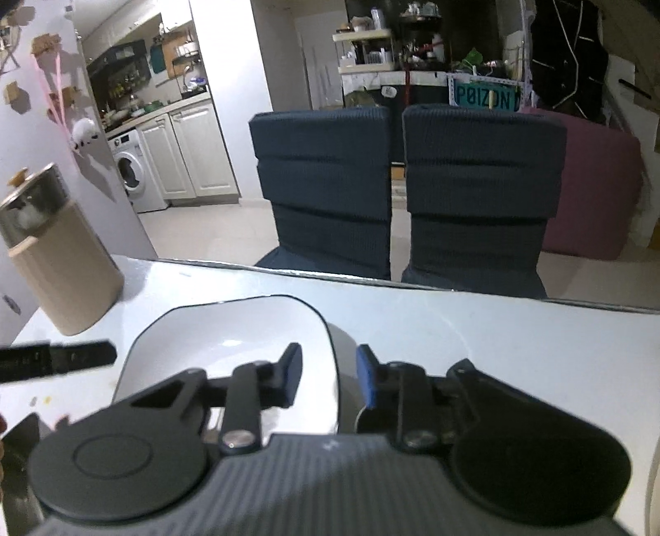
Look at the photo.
Estimate depth: the spot at [479, 44]. Answer: Depth: 122.2 cm.
Work out how far the bowl at pixel [231, 330] is from the camera's viewpoint. Answer: 24.4 cm from the camera.
What's the distance between the spot at [479, 44] and the bowl at pixel [231, 330]? Answer: The distance is about 193.1 cm.
From where this photo was taken, how far away is the spot at [453, 47]? Answer: That's 126.3 cm.
Looking at this photo, what's the depth of the spot at [248, 186]? Answer: That's 200.3 cm.
How far does the camera sit from the spot at [375, 403]? Answer: 8.7 cm.
What's the range from the camera to the spot at [469, 266]? Answer: I'd say 74.3 cm.
